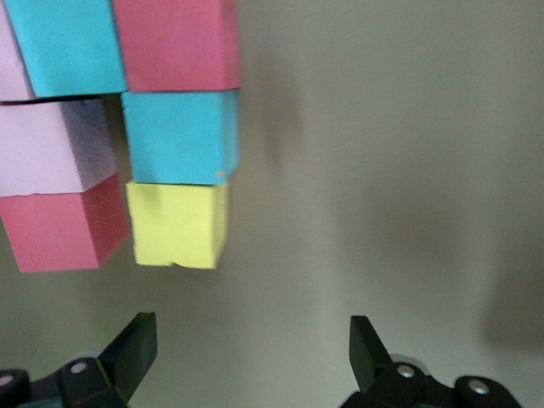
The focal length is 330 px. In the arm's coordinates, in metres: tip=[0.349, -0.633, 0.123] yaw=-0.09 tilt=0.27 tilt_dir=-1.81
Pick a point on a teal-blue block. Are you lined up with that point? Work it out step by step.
Teal-blue block: pixel (66, 37)
Going straight down, the gripper lands at: (268, 225)
Gap right in the image: about -0.110 m
Gap up in the image: about 0.144 m
Image right, in the arm's axes = (cos(yaw), sin(yaw)) = (cos(-0.09), sin(-0.09)) = (0.996, -0.090)
Image up, in the arm's axes = (-sin(yaw), cos(yaw)) = (0.090, 0.996)
Move = gap right * image right + gap up * image up = -0.110 * (0.996, -0.090) + 0.144 * (0.090, 0.996) = (-0.097, 0.153) m
Goal = tip + move = (0.349, -0.633) + (-0.097, 0.153) = (0.252, -0.480) m
Length of the move = sqrt((-0.097)^2 + 0.153^2) = 0.181 m
Lined up (within 0.02 m)? 0.181 >= 0.02, so no
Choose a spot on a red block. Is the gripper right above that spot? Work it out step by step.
Red block: pixel (57, 231)
Going straight down, the gripper lands at: (268, 225)
Gap right in the image: about -0.145 m
Gap up in the image: about 0.022 m
Image right, in the arm's axes = (cos(yaw), sin(yaw)) = (cos(-0.09), sin(-0.09)) = (0.996, -0.090)
Image up, in the arm's axes = (-sin(yaw), cos(yaw)) = (0.090, 0.996)
Move = gap right * image right + gap up * image up = -0.145 * (0.996, -0.090) + 0.022 * (0.090, 0.996) = (-0.142, 0.035) m
Goal = tip + move = (0.349, -0.633) + (-0.142, 0.035) = (0.207, -0.598) m
Length of the move = sqrt((-0.142)^2 + 0.035^2) = 0.146 m
Lined up (within 0.02 m)? 0.146 >= 0.02, so no
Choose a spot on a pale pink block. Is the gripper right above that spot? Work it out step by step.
Pale pink block: pixel (55, 144)
Going straight down, the gripper lands at: (268, 225)
Gap right in the image: about -0.131 m
Gap up in the image: about 0.083 m
Image right, in the arm's axes = (cos(yaw), sin(yaw)) = (cos(-0.09), sin(-0.09)) = (0.996, -0.090)
Image up, in the arm's axes = (-sin(yaw), cos(yaw)) = (0.090, 0.996)
Move = gap right * image right + gap up * image up = -0.131 * (0.996, -0.090) + 0.083 * (0.090, 0.996) = (-0.123, 0.094) m
Goal = tip + move = (0.349, -0.633) + (-0.123, 0.094) = (0.226, -0.539) m
Length of the move = sqrt((-0.123)^2 + 0.094^2) = 0.155 m
Lined up (within 0.02 m)? 0.155 >= 0.02, so no
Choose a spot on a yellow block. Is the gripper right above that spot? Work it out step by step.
Yellow block: pixel (178, 218)
Going straight down, the gripper lands at: (268, 225)
Gap right in the image: about -0.057 m
Gap up in the image: about 0.031 m
Image right, in the arm's axes = (cos(yaw), sin(yaw)) = (cos(-0.09), sin(-0.09)) = (0.996, -0.090)
Image up, in the arm's axes = (-sin(yaw), cos(yaw)) = (0.090, 0.996)
Move = gap right * image right + gap up * image up = -0.057 * (0.996, -0.090) + 0.031 * (0.090, 0.996) = (-0.054, 0.036) m
Goal = tip + move = (0.349, -0.633) + (-0.054, 0.036) = (0.295, -0.597) m
Length of the move = sqrt((-0.054)^2 + 0.036^2) = 0.065 m
Lined up (within 0.02 m)? 0.065 >= 0.02, so no
